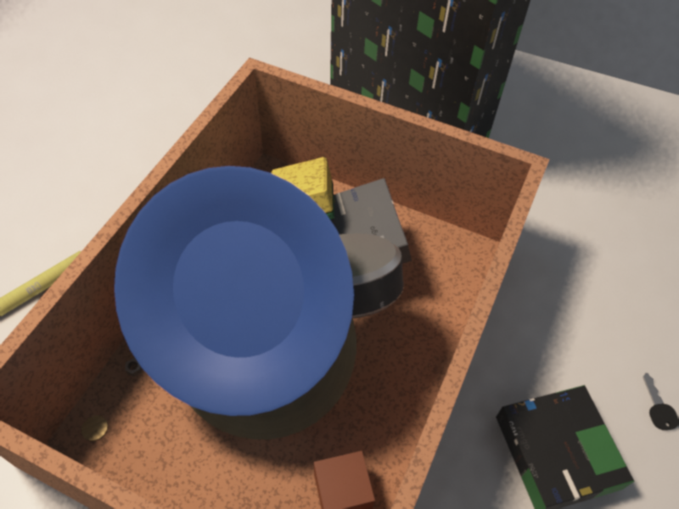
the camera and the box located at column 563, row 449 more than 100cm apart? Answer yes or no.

No

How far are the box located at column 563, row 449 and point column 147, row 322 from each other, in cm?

I get 33.8cm.

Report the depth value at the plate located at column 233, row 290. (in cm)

I'd estimate 47.1cm.

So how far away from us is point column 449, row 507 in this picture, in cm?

It's 50.6cm away.

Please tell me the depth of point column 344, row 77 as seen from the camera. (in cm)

It's 75.1cm away.

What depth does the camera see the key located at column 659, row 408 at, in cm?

55.3cm, roughly.

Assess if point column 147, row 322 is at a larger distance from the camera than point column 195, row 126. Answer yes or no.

No

